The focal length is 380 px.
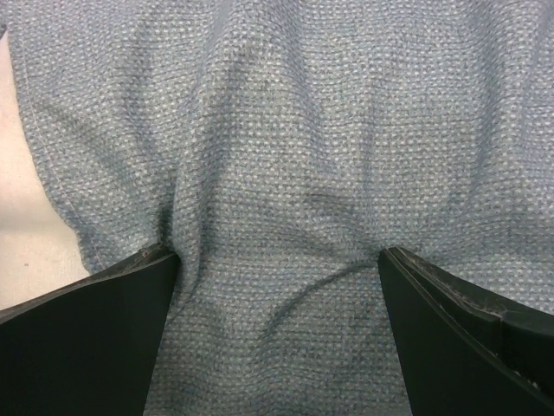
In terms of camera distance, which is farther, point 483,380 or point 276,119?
point 276,119

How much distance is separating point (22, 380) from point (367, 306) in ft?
0.356

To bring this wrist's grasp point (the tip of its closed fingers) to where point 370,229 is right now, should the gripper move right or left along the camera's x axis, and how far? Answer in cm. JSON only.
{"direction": "right", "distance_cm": 3.3}

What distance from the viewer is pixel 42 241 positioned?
14.9 cm

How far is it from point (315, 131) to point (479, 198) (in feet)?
0.206

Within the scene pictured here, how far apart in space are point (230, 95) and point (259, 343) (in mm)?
91

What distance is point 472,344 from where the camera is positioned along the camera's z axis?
79 mm

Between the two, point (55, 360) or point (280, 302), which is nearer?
point (55, 360)

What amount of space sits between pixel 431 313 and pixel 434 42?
0.109 metres

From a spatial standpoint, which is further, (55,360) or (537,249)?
(537,249)

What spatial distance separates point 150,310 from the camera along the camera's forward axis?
12.3 cm

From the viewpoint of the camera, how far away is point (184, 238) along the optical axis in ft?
0.444

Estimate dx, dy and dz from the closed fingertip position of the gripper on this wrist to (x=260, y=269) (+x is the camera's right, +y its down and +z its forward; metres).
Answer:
(-0.006, 0.006, -0.004)

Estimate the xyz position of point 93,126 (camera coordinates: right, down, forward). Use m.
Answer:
(-0.067, -0.029, 0.137)

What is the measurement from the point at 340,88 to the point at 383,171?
37 mm

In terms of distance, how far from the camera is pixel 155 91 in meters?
0.147

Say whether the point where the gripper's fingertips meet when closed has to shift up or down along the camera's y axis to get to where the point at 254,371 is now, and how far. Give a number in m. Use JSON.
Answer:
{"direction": "down", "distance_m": 0.042}

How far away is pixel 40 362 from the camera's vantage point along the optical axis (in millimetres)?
68

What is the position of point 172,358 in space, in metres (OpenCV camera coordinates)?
(-0.038, 0.055, 0.137)

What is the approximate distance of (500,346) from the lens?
0.226 feet

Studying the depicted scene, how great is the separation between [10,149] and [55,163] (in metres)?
0.025

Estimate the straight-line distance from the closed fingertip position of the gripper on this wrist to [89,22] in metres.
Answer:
0.123

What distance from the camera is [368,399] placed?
0.447 feet

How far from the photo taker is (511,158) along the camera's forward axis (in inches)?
5.00

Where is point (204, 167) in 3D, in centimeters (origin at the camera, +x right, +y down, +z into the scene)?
(-2.5, -1.4, 13.3)
